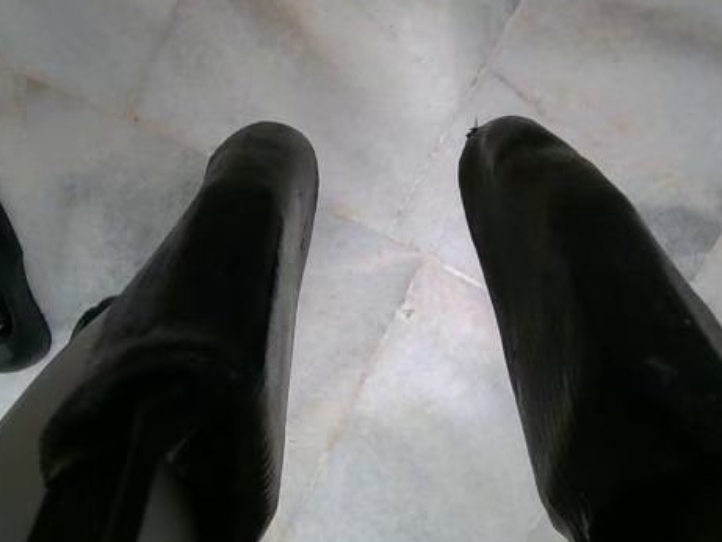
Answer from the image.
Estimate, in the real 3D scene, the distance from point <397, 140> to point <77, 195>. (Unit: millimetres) It's about 309 millimetres.
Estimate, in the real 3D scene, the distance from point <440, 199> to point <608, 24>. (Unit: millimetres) It's about 241 millimetres.
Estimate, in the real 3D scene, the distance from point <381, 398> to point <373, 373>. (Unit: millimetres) It's about 29 millimetres.
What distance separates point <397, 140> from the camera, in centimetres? The camera is 60.7 centimetres from point <397, 140>.
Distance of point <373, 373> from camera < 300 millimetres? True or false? False
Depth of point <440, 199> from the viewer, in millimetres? Around 622 millimetres.
